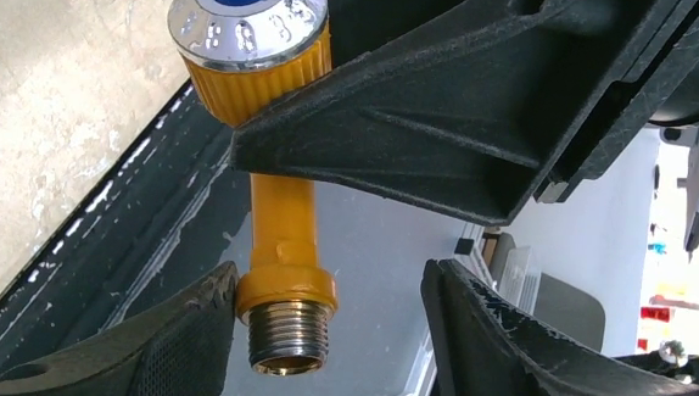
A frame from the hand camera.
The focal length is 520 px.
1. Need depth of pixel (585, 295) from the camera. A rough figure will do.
Somewhere near 242 centimetres.
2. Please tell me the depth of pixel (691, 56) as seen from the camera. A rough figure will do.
About 12 centimetres from the camera.
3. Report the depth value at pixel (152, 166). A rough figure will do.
It's about 37 centimetres away.
